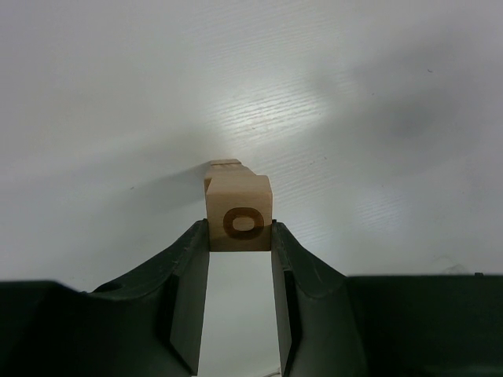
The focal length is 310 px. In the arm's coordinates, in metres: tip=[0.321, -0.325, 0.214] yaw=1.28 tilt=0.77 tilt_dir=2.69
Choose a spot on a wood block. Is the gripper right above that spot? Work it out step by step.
Wood block: pixel (238, 199)
Going straight down, the gripper lands at: (240, 227)
Offset right in the image ≈ -0.001 m
Offset up in the image ≈ 0.015 m
Image right, in the arm's axes = (cos(yaw), sin(yaw)) = (cos(1.28), sin(1.28)) = (0.287, 0.958)
Image up, in the arm's axes = (-sin(yaw), cos(yaw)) = (-0.958, 0.287)
Move = offset right * image right + offset up * image up = -0.001 * (0.287, 0.958) + 0.015 * (-0.958, 0.287) = (-0.015, 0.003) m
Goal = tip + move = (0.321, -0.325) + (-0.015, 0.003) = (0.306, -0.322) m
Length of the move = sqrt((-0.015)^2 + 0.003^2) = 0.015 m
Lined up (within 0.02 m)? 0.015 < 0.02, so yes
